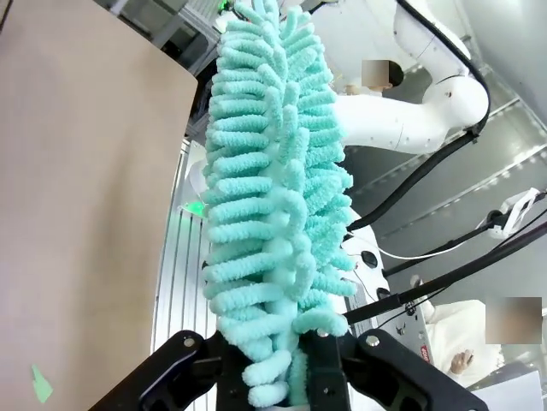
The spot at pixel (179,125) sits 26 inches from the camera.
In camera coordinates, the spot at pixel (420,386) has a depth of 3 inches.
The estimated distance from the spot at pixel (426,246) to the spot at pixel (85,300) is 96 inches.
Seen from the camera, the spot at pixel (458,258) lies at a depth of 83 inches.
